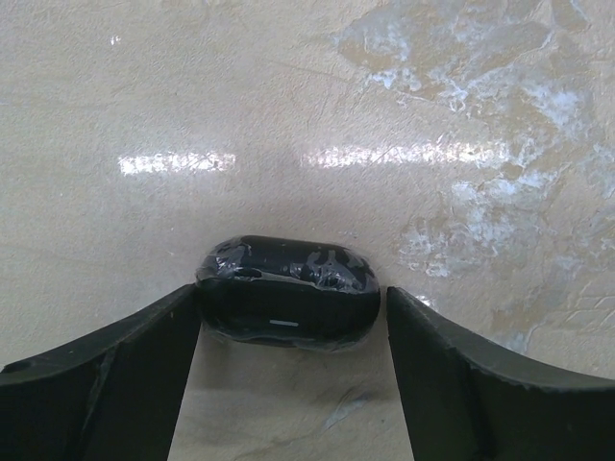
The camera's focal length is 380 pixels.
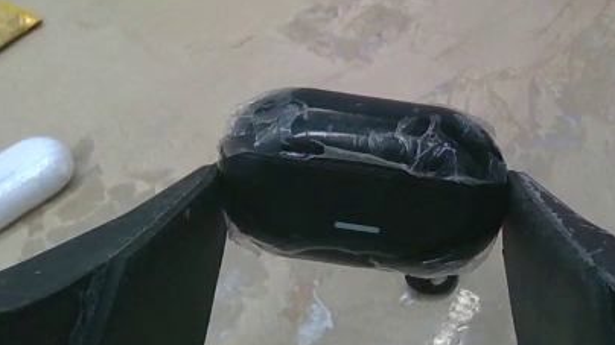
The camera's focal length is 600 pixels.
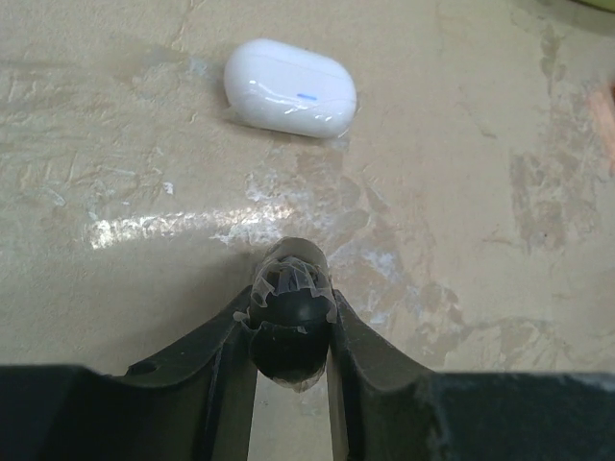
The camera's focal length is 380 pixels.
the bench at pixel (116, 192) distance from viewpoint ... 0.147 metres
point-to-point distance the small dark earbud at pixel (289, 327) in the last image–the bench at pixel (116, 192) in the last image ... 0.094 metres
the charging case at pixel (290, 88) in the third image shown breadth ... 0.039 metres
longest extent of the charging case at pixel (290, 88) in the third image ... 0.065 metres
